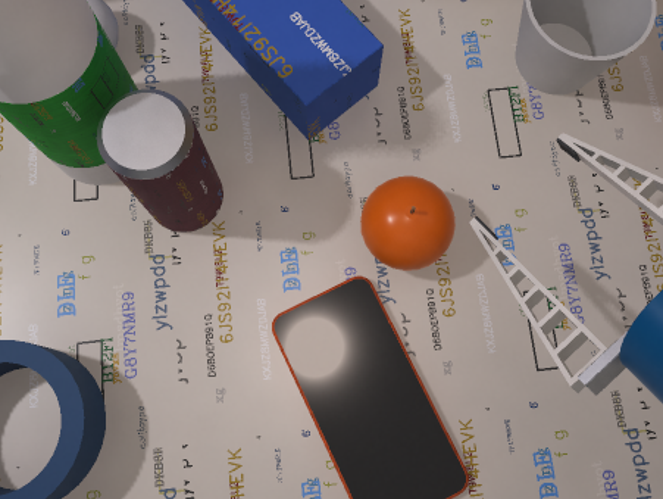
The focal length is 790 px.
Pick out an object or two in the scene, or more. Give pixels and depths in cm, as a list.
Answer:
- phone (369,407): 52.4 cm

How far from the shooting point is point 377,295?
1.770 ft

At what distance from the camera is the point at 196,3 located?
1.840 ft

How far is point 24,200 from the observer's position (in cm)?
56.0

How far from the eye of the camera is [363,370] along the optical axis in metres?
0.528

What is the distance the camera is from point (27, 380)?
535mm

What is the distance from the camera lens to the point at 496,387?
534 mm
